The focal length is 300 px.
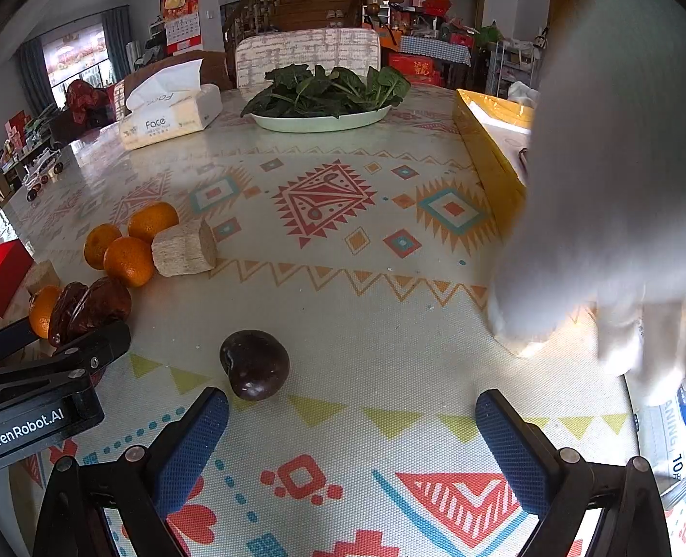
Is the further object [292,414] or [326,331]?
[326,331]

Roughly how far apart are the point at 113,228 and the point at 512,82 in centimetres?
401.6

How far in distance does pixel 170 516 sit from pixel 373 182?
238 millimetres

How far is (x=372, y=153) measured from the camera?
25.2 centimetres

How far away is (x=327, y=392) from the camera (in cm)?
11.4

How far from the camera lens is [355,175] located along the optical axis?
225 millimetres

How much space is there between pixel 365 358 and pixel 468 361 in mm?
47

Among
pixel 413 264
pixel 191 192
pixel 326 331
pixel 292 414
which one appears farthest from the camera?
pixel 191 192

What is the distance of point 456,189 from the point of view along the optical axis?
214mm

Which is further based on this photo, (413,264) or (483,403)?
(413,264)

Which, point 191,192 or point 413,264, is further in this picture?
point 191,192

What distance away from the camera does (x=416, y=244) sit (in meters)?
0.171

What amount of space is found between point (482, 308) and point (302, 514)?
12.5cm

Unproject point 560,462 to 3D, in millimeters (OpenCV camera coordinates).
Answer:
(59, 48, 52)

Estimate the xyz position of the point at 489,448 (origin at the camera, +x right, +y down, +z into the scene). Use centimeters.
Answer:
(5.4, 6.2, 8.7)

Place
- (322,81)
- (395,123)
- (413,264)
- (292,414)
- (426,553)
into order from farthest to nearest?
1. (395,123)
2. (322,81)
3. (413,264)
4. (292,414)
5. (426,553)

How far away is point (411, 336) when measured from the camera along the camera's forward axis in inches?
5.12

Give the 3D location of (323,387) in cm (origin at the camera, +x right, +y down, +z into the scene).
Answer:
(-0.8, 4.5, 11.6)

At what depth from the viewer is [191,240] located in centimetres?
14.2

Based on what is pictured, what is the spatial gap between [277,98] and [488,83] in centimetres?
382.5

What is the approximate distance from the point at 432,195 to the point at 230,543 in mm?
235

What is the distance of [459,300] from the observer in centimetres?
14.3

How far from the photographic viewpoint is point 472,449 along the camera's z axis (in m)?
0.095
